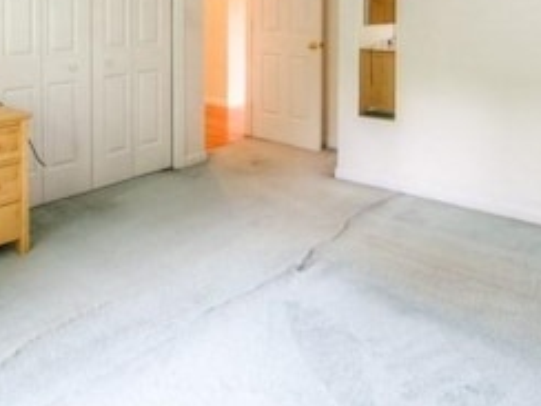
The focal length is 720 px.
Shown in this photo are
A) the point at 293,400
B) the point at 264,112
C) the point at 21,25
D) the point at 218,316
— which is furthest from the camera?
the point at 264,112

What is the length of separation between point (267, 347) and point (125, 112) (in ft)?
8.83

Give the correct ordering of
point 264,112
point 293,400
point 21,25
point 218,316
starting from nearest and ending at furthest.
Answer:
point 293,400, point 218,316, point 21,25, point 264,112

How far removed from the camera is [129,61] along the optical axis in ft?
16.2

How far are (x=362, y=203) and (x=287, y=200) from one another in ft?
1.60

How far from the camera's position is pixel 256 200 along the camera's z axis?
4688mm

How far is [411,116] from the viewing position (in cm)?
476

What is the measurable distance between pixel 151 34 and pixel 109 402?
321 cm

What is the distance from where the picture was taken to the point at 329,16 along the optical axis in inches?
232

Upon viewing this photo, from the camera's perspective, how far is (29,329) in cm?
296

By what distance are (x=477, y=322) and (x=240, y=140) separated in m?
3.72

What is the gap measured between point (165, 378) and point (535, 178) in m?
2.66

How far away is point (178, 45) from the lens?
5244mm

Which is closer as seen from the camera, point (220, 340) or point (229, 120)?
point (220, 340)

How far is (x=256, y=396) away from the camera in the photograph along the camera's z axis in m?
2.52

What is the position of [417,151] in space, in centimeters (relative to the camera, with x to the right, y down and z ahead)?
(98, -35, 479)

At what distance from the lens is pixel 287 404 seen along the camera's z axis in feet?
8.11

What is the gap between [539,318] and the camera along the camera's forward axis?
3.11 meters

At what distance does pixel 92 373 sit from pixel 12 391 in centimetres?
27

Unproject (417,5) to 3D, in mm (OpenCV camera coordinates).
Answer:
(958, -1287, 4555)

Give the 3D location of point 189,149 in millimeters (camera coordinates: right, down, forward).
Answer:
(-629, -425, 5549)

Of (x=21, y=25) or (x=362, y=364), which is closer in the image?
(x=362, y=364)

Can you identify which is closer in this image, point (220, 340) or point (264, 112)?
point (220, 340)
